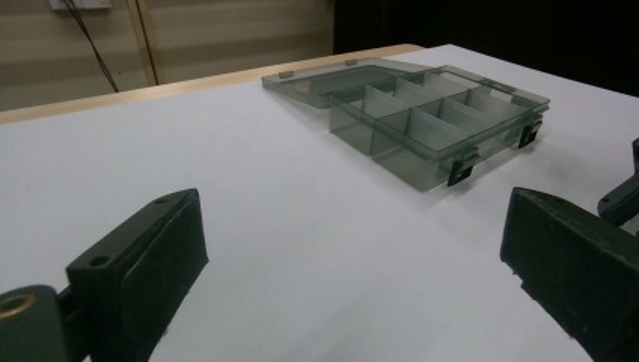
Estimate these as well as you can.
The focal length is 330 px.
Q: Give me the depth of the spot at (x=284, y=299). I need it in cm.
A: approx. 18.4 cm
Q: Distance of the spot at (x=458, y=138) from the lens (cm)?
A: approx. 27.4 cm
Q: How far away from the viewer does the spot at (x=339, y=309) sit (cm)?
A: approx. 18.1 cm
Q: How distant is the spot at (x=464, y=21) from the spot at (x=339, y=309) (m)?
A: approx. 1.201 m
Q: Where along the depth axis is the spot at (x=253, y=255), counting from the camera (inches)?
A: approx. 8.2 in
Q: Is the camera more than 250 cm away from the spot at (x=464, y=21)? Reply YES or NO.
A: NO
